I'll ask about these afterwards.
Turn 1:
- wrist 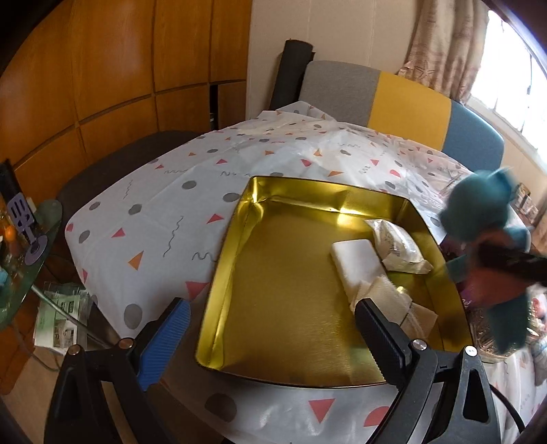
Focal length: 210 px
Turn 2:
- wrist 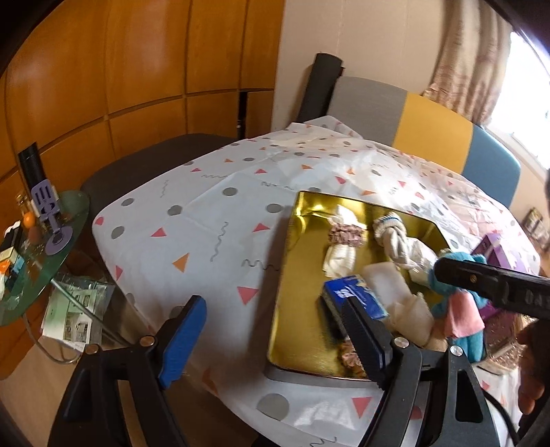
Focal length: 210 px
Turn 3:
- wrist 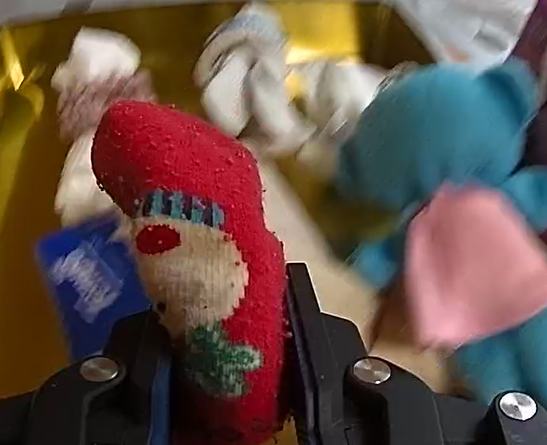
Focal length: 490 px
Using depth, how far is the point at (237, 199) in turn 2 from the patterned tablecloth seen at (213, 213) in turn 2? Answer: 6.0 cm
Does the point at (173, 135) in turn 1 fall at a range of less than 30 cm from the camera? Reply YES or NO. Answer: NO
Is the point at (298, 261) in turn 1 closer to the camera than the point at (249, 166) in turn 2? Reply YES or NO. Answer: YES
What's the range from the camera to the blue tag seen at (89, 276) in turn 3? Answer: 18.5 cm
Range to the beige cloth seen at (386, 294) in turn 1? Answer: 16.9 cm
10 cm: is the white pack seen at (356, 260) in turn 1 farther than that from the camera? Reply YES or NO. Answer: YES
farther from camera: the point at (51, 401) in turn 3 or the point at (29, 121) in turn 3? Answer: the point at (29, 121) in turn 3
